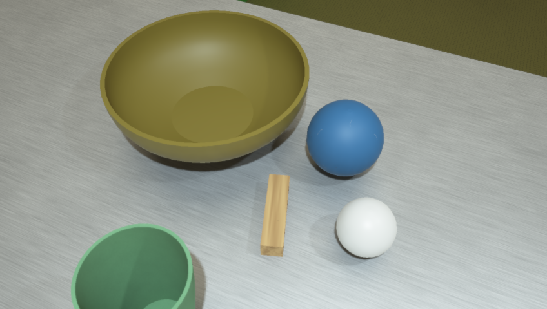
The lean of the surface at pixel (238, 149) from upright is 8°.
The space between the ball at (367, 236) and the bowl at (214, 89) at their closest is 8 centimetres.
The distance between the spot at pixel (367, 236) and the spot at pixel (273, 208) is 8 centimetres.
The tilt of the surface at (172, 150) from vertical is 4°.
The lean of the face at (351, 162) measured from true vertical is 12°.
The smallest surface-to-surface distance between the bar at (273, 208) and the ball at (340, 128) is 2 centimetres.
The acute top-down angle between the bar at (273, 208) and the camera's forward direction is 5°.
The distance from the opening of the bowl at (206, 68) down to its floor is 5 centimetres.
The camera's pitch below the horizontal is 50°.
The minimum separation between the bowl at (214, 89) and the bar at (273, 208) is 2 centimetres.
